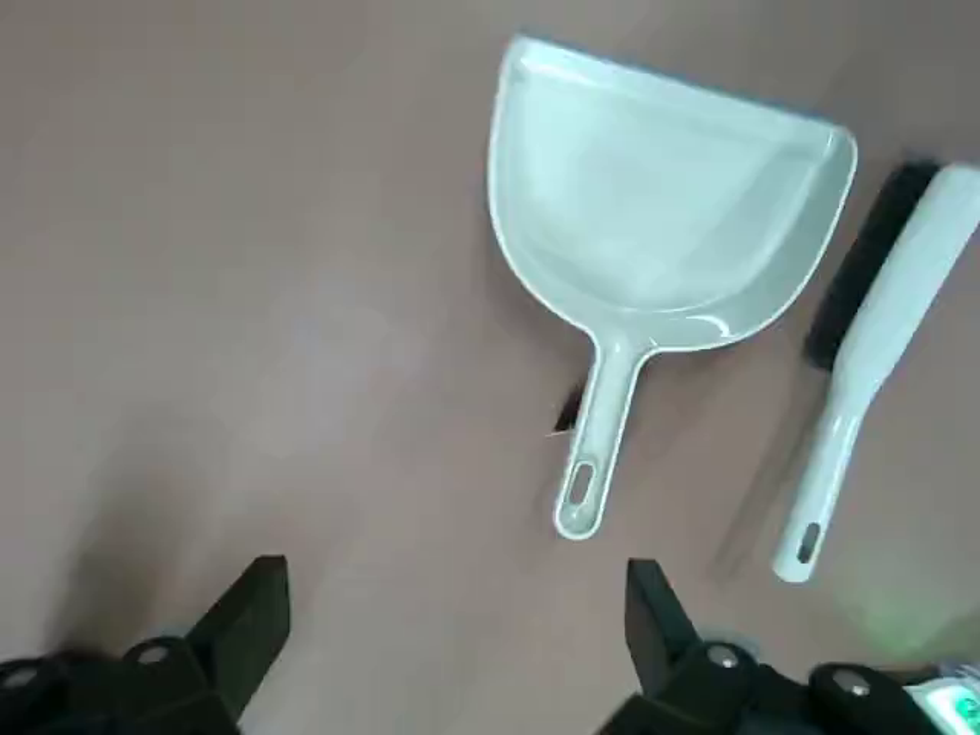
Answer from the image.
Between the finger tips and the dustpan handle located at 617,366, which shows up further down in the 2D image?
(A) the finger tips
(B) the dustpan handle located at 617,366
(A)

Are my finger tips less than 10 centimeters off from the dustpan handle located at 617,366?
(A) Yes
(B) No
(B)

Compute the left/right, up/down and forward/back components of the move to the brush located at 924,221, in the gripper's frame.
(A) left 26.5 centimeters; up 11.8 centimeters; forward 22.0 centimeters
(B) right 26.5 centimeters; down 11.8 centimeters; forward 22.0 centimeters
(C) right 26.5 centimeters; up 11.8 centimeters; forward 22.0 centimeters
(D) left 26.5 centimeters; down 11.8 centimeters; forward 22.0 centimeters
(C)

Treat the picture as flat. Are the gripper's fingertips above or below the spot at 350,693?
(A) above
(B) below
(A)

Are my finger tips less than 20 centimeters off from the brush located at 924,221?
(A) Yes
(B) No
(B)

